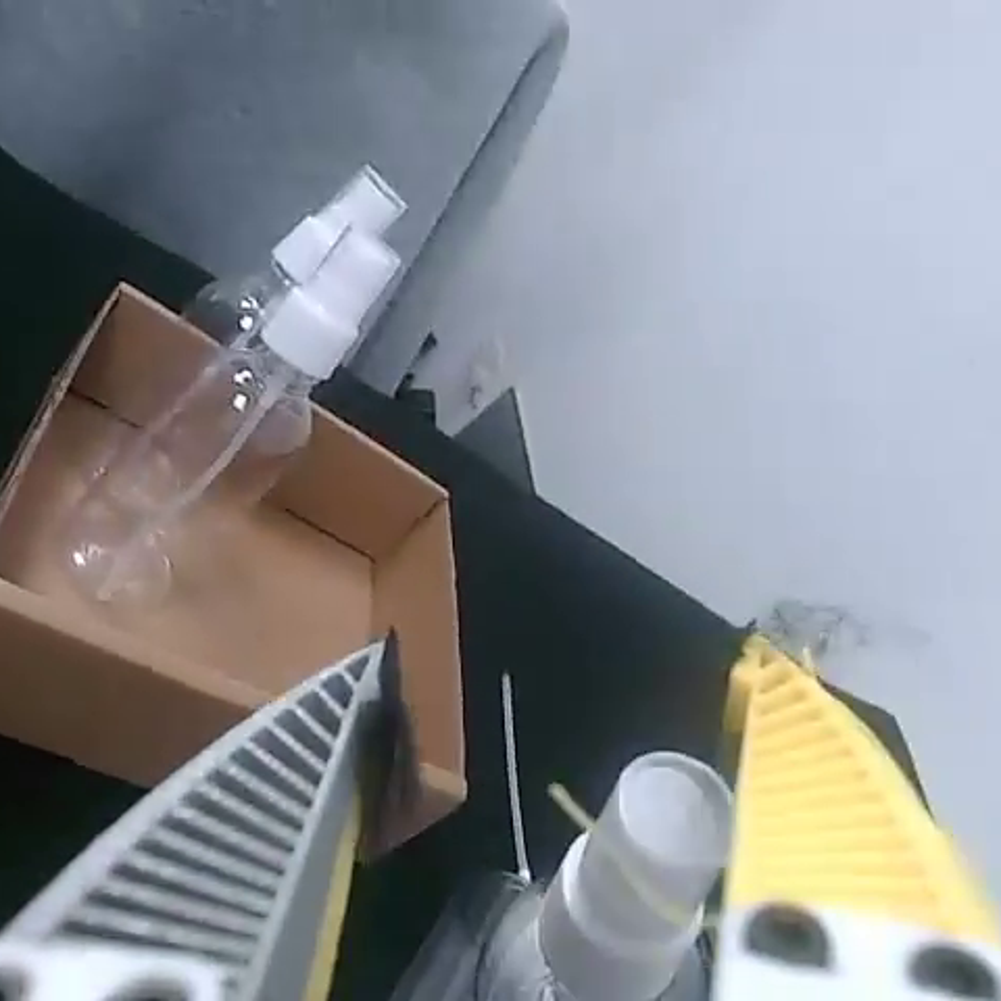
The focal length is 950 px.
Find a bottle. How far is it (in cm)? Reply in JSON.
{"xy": [224, 438], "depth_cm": 28.8}
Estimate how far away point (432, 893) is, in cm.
33.9
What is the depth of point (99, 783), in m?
0.28
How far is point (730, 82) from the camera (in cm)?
135.1
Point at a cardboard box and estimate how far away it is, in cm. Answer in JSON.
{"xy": [340, 562], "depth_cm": 41.9}
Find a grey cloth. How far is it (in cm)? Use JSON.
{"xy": [207, 119], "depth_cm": 53.0}
